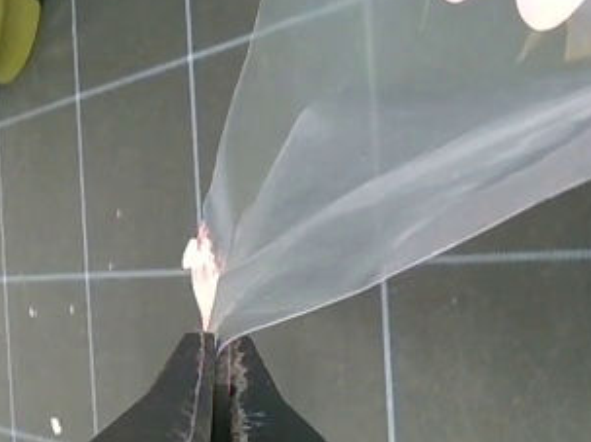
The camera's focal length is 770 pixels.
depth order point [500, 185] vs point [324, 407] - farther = point [324, 407]
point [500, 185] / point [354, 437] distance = 0.122 m
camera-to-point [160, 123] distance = 0.402 m
